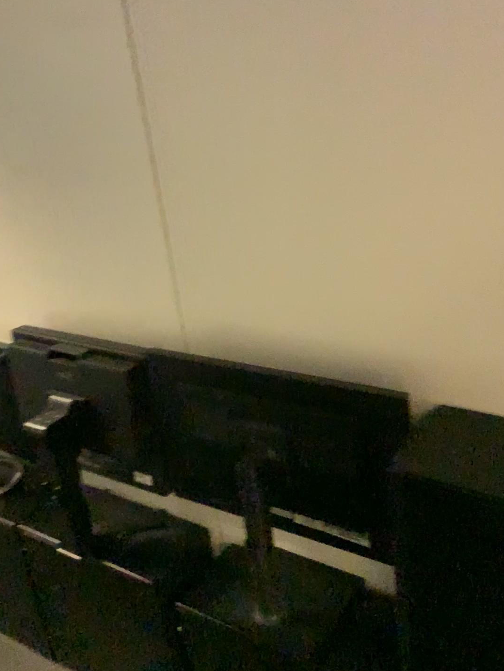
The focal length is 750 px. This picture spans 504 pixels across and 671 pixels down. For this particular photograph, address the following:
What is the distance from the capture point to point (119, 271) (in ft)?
5.27

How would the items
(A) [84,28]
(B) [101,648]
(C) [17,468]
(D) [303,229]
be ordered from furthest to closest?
(C) [17,468], (B) [101,648], (A) [84,28], (D) [303,229]

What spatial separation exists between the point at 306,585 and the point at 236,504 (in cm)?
23

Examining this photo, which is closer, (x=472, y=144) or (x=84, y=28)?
(x=472, y=144)

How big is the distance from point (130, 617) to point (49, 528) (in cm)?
29

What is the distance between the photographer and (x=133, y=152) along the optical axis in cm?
144

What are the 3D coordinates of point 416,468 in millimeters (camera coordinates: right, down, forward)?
(263, 214, 1218)

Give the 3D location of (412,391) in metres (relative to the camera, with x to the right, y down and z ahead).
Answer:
(0.28, 0.10, 1.31)

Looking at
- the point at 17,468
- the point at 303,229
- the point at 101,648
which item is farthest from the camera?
the point at 17,468

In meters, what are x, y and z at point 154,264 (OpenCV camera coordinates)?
(-0.20, -0.15, 1.54)

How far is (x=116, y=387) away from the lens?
1.58 m

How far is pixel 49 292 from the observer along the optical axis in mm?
1781

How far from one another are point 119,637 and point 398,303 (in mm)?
1155

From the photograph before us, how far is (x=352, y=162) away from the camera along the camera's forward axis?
3.89 feet

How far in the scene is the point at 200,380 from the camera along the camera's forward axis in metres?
1.44

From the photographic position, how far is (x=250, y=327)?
1456 millimetres

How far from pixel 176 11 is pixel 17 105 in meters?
0.50

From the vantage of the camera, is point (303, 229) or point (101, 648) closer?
point (303, 229)

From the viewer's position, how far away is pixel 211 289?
1474 millimetres

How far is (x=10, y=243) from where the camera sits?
1791 millimetres

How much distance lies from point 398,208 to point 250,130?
29 cm

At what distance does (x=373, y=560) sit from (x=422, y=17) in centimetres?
103
